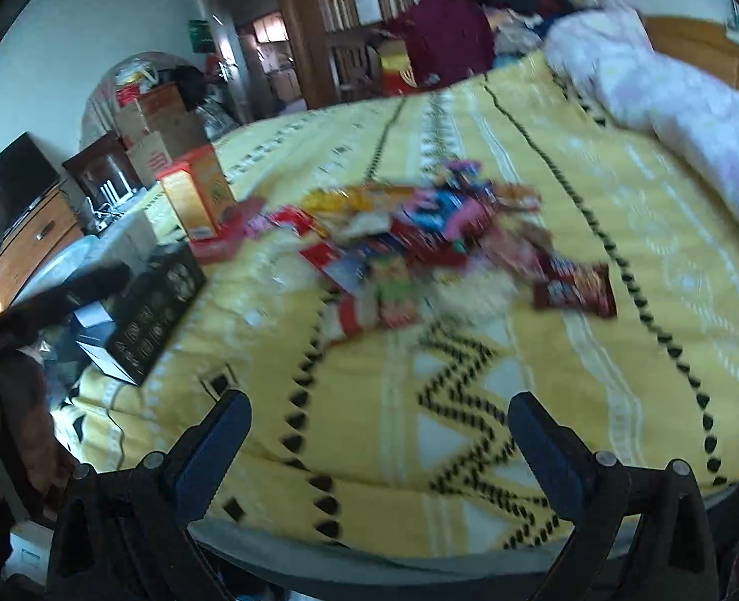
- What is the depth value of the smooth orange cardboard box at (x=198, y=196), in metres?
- 0.391 meters
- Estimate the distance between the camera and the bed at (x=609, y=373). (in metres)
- 0.180 meters
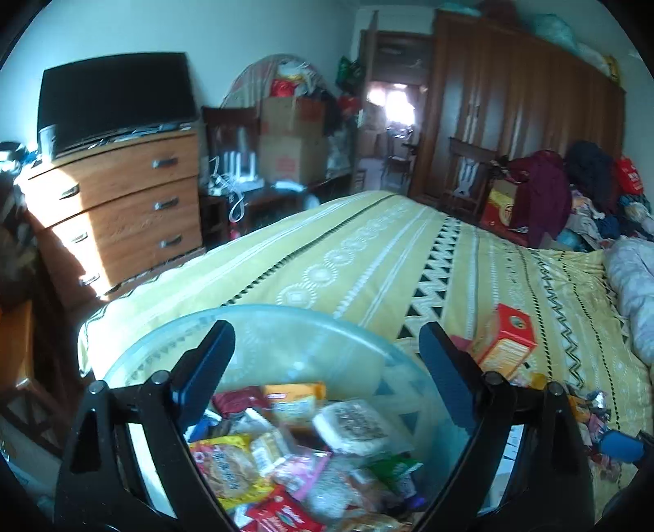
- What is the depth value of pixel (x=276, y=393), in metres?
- 0.279 meters
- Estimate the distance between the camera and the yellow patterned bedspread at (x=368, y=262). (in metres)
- 0.644 meters
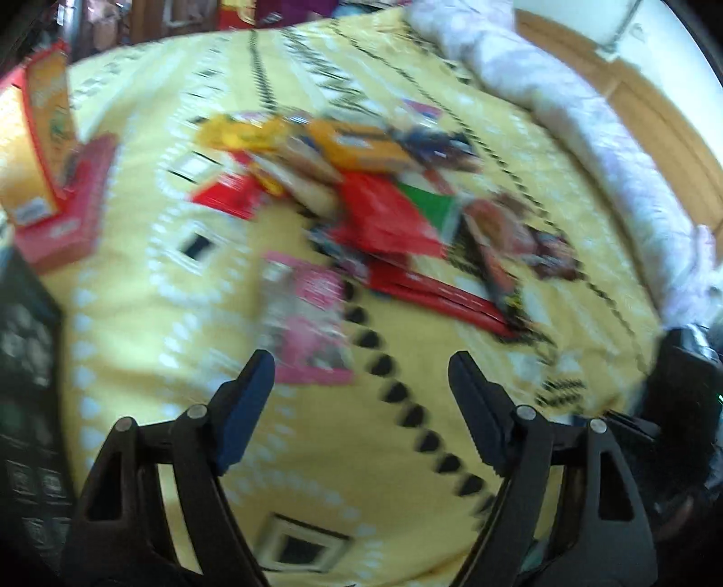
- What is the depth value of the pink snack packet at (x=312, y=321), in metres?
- 0.162 meters
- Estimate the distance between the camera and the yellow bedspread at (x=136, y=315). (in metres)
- 0.126 meters
